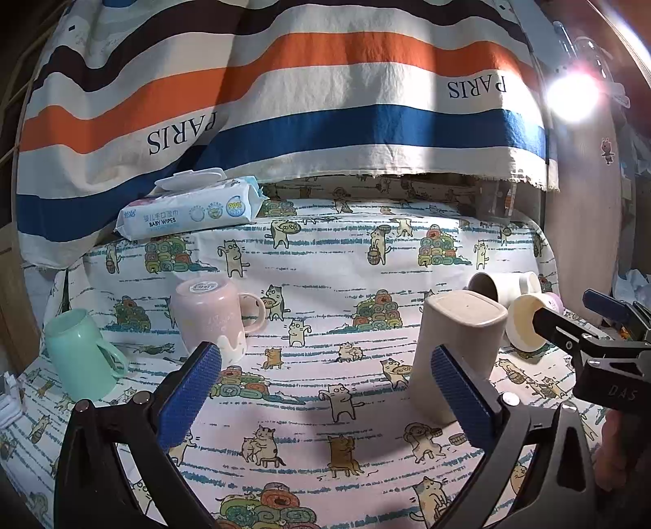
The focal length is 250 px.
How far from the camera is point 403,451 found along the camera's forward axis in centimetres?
15.4

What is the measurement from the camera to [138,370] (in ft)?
0.755

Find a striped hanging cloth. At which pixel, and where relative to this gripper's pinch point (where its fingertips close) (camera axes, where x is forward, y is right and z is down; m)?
(284,101), offset (0.168, -0.056, -0.279)

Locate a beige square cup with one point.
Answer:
(457, 349)

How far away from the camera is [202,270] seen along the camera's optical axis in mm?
307

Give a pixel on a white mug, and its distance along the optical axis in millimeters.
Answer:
[502,287], 301 millimeters

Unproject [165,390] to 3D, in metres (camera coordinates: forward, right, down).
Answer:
(0.068, -0.056, 0.042)

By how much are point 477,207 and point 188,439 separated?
539 mm

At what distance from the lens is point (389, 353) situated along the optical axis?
0.287 metres

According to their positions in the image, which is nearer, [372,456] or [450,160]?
[372,456]

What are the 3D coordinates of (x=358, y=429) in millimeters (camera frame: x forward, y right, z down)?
(182, 30, 135)

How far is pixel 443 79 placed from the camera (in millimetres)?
305

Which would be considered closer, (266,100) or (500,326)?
(500,326)

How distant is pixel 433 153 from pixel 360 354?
1.099 feet

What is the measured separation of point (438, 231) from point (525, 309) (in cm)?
17.6

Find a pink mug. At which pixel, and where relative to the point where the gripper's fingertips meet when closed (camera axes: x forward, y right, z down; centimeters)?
(212, 321), offset (11.0, -11.7, 1.7)

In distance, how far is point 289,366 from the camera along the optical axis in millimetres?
269

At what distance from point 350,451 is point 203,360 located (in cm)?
14.3

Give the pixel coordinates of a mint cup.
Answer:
(77, 358)

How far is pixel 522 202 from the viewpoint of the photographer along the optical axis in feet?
1.375

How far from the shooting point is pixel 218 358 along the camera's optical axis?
0.355 feet

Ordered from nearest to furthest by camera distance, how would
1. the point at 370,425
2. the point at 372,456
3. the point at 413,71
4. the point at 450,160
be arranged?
the point at 372,456 < the point at 370,425 < the point at 413,71 < the point at 450,160

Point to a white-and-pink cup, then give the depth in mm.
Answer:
(529, 321), 247 mm
